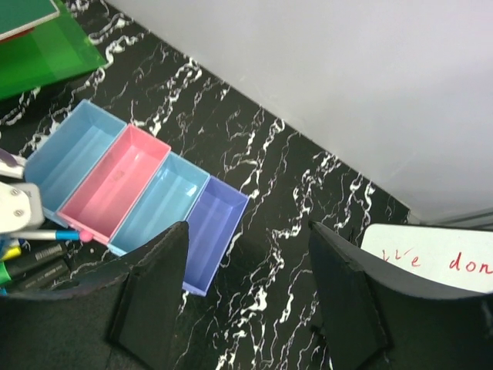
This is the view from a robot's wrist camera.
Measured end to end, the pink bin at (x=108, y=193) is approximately 17.1 cm.
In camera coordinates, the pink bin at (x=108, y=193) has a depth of 48.6 cm.
